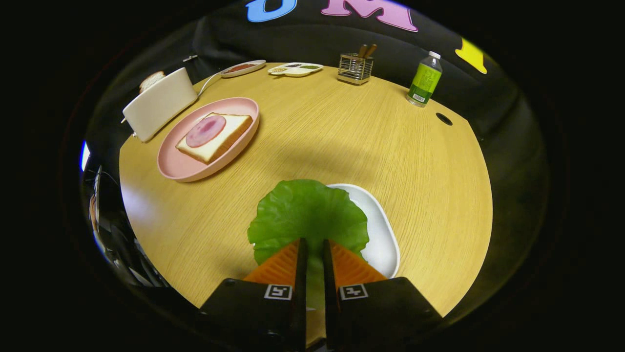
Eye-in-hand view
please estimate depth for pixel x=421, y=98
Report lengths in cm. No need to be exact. 29 cm, roughly.
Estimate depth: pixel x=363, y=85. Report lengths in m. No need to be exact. About 0.36 m from the camera.
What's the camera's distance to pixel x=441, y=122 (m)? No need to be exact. About 0.29 m.
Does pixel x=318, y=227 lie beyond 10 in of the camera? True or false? False.
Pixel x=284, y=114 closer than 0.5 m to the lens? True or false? True.
